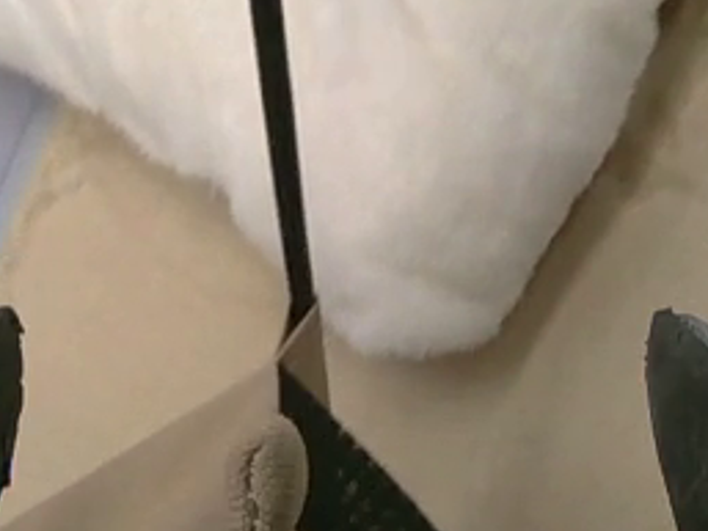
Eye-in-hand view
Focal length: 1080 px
Input: Is the separation between point [384, 61] and the camera under 11 inches?
Output: No.
Input: How far from the camera would you say point [604, 23] is? Answer in inches.
Output: 15
Input: What depth would a depth sensor at the camera report for point [524, 304]? Answer in inches.
Output: 17
Input: How far back from the lens is point [615, 141]? Answer in inches.
Output: 17
Input: Would you say point [373, 215] sits under 10 inches away from the camera?
Output: No.
